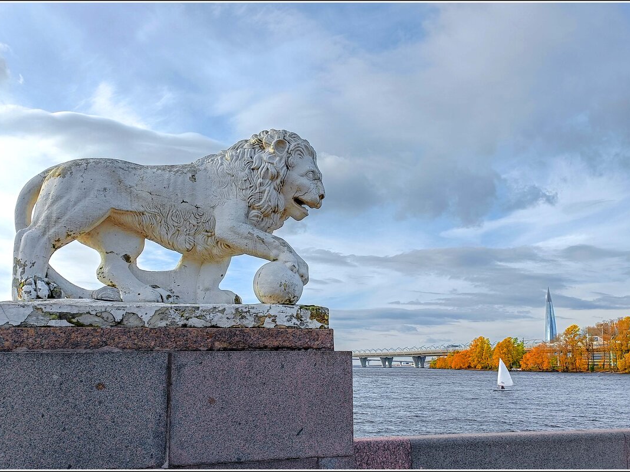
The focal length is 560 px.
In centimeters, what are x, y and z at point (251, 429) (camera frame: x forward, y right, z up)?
(349, -40, -121)

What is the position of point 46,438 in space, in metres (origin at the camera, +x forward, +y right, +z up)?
(3.22, -1.53, -1.16)

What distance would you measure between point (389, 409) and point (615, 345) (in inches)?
2000

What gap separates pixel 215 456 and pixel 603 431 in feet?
12.2

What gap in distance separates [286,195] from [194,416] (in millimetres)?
1824

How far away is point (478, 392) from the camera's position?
139ft

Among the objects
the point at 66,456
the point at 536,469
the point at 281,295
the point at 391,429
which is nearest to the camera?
the point at 66,456

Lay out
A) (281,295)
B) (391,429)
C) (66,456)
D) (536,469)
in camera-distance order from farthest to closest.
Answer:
(391,429), (536,469), (281,295), (66,456)

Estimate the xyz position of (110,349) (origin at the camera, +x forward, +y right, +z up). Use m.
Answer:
(3.43, -1.25, -0.70)

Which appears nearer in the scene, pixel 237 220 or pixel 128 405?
pixel 128 405

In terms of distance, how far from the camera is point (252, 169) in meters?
4.31

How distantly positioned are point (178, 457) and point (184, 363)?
0.55 m

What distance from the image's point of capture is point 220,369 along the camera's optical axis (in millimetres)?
3499

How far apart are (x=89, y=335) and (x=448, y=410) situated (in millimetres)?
26221

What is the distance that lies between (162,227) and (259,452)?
1787mm

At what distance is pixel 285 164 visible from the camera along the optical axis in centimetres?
437

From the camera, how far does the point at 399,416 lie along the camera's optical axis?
917 inches

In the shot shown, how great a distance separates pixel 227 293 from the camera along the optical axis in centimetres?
427

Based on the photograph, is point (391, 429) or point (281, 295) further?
point (391, 429)

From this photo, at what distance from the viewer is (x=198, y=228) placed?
4262 mm

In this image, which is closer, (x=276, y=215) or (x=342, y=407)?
(x=342, y=407)

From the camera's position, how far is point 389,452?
14.6 ft

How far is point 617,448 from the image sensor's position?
5023mm
